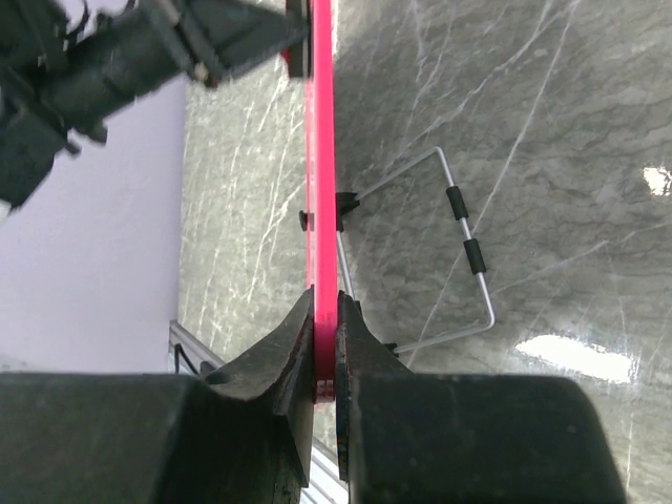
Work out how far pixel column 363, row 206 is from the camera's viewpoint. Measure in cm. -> 41.2 centimetres from the camera.
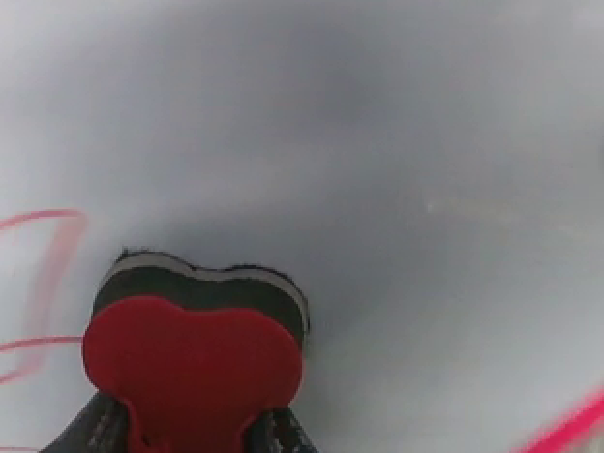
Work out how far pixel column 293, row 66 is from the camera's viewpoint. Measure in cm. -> 13.2 centimetres from the camera.
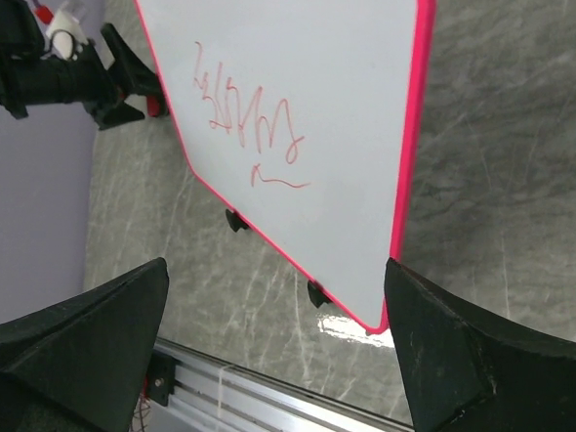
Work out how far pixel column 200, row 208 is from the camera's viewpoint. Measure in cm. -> 54.7 centimetres from the camera.
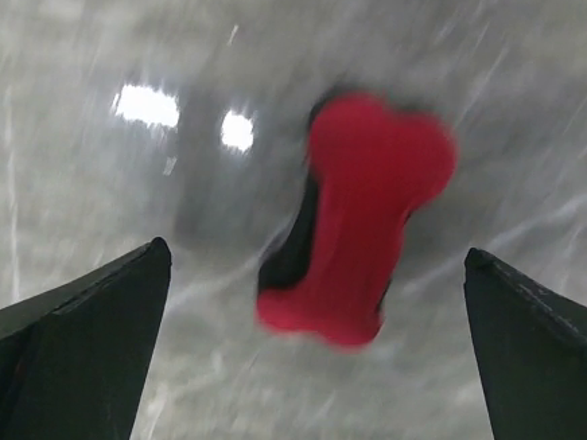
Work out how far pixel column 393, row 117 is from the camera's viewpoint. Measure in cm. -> 12.3 centimetres from the camera.
